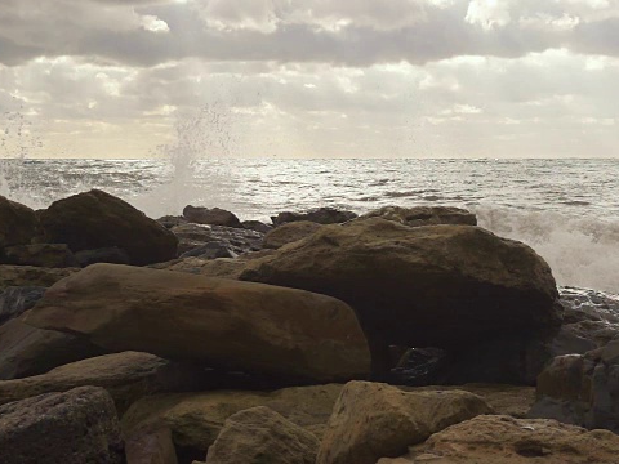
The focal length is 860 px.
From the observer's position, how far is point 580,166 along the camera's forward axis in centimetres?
6843

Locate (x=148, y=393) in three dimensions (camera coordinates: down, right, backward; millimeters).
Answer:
(953, -946, -5037)

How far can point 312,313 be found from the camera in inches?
208

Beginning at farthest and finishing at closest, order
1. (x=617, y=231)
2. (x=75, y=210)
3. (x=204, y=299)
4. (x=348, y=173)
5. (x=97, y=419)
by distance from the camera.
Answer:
(x=348, y=173), (x=617, y=231), (x=75, y=210), (x=204, y=299), (x=97, y=419)

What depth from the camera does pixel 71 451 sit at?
369 cm

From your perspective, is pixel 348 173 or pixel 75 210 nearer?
pixel 75 210

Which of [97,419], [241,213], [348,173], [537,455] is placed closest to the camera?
[537,455]

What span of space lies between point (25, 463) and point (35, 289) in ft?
10.7

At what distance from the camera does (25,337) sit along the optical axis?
5.57 m

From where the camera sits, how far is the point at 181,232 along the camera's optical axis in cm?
1300

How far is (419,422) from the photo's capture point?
3.38 m

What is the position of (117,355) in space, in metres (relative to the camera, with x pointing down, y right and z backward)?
(0.75, -1.17, -5.23)

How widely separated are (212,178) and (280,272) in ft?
92.7

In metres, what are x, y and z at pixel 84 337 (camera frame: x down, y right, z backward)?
(0.63, -1.34, -5.10)

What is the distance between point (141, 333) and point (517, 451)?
2.54 m

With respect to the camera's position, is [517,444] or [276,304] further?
[276,304]

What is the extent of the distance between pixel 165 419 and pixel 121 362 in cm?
78

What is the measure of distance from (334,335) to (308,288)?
0.56 meters

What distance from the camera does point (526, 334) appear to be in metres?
6.24

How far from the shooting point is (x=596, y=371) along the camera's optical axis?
369 cm

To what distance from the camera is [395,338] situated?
20.8ft

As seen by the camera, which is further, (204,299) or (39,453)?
(204,299)

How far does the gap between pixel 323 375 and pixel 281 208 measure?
22.5 meters
